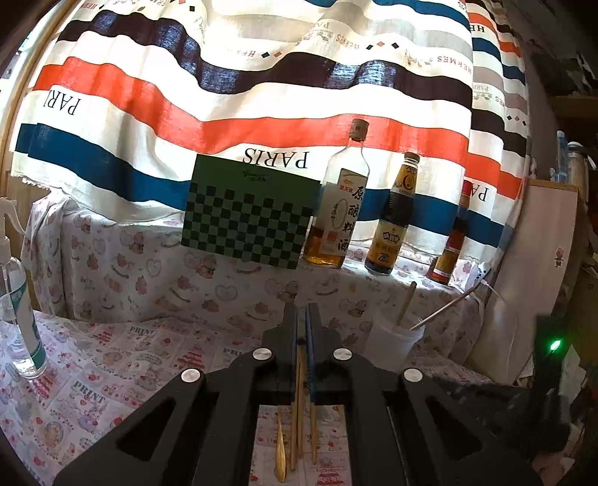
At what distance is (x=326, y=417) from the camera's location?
0.238m

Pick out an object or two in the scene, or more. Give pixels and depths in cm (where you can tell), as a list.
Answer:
- white cup (391, 349): 33.1 cm
- green checkered board (248, 217): 30.4 cm
- spray bottle (16, 299)

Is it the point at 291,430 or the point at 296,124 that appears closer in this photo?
the point at 291,430

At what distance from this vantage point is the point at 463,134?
319 mm

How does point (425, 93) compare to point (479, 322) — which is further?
point (479, 322)

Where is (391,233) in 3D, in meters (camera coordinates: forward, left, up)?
(0.405, -0.175, 0.031)

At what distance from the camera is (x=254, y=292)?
0.351 m

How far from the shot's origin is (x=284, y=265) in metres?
0.334

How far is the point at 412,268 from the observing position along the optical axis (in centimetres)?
51.4

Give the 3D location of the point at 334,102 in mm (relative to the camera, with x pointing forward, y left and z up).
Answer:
(362, -68, 274)

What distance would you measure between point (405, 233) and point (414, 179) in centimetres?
10.7

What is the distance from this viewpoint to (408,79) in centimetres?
33.1

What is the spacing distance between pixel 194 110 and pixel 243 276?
1.006 feet

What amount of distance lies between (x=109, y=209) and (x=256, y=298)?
29.5 centimetres

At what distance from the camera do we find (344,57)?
320mm

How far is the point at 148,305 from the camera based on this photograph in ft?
1.077

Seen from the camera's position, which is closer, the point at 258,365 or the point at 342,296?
the point at 258,365

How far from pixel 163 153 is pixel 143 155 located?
0.036 metres
